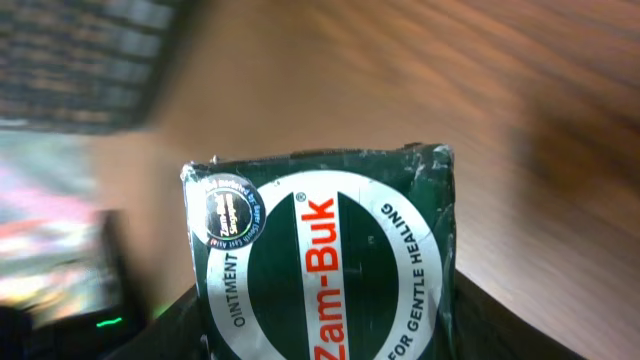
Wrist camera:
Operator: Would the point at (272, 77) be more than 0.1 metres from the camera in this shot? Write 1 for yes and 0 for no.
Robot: 1
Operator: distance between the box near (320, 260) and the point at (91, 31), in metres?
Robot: About 0.374 metres.
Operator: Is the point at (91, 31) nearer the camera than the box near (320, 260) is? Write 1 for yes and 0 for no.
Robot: 0
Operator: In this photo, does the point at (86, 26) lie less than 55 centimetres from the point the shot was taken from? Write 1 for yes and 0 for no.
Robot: 1
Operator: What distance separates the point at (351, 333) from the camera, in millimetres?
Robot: I'd estimate 73 millimetres.
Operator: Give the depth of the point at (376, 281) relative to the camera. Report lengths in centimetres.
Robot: I'd say 7.2 centimetres.
